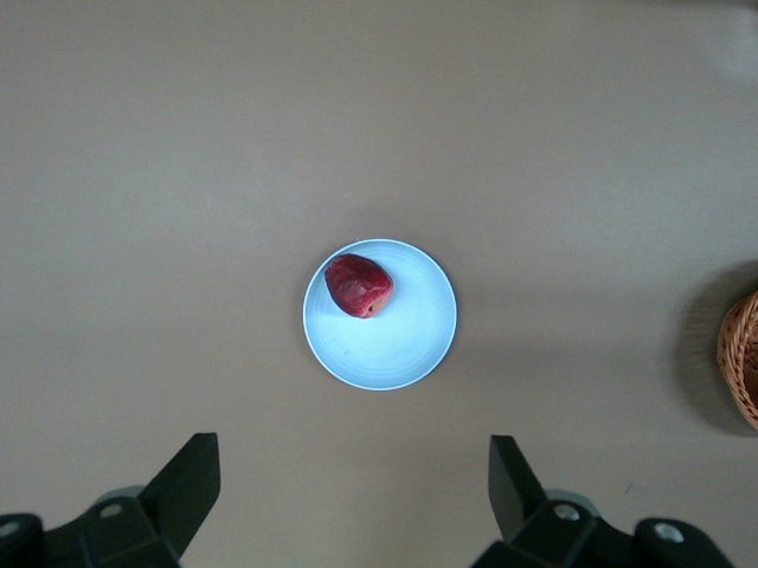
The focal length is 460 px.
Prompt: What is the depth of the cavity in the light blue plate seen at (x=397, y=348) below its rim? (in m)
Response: ~0.020 metres

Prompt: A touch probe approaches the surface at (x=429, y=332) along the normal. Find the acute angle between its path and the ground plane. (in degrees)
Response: ~69 deg

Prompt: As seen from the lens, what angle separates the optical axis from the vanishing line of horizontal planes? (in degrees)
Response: ~84 deg

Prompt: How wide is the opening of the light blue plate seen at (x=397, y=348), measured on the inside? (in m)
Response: ~0.187 metres

